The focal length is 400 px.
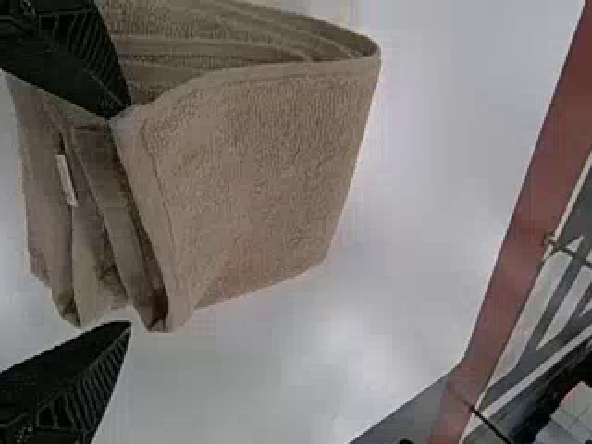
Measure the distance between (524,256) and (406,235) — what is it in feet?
10.13

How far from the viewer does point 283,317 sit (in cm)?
41.7

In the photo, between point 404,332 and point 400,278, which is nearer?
point 400,278

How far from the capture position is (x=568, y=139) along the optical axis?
2443 millimetres

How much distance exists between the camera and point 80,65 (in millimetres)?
136

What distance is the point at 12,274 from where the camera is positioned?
0.24 meters

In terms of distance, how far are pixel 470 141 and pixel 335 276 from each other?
20.4cm

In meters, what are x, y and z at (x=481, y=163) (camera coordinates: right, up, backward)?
(0.215, 0.068, -0.466)

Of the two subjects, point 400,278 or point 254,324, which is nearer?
point 254,324

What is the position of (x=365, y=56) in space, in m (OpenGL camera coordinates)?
(0.039, 0.092, -0.223)

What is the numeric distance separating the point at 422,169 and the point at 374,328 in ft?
0.79

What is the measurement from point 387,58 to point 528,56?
0.635 ft

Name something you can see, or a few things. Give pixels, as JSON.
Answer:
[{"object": "towel", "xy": [258, 167]}]

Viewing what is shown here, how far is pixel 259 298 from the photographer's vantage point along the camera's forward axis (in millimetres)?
380

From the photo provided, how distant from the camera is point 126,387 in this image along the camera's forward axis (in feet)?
1.13

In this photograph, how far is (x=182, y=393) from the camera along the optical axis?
1.294ft

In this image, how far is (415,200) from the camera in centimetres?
43.3

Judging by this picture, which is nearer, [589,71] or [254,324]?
[254,324]
